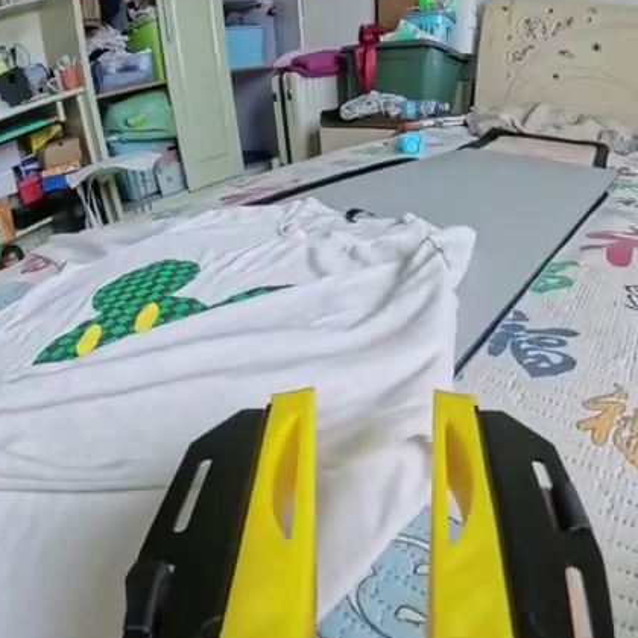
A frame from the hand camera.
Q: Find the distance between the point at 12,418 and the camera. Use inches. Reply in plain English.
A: Measured from the camera, the point at 12,418 is 13.6 in away.
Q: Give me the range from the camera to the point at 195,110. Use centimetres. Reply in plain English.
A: The point at 195,110 appears at a camera distance of 276.7 cm.
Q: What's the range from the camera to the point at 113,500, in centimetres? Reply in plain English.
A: Along the camera's viewing axis, the point at 113,500 is 25.2 cm out.
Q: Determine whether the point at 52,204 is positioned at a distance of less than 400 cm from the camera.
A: Yes.
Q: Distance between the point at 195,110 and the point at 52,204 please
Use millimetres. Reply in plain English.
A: The direct distance between the point at 195,110 and the point at 52,204 works out to 1102 mm.
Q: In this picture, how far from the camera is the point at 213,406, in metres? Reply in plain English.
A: The depth of the point at 213,406 is 0.318 m.
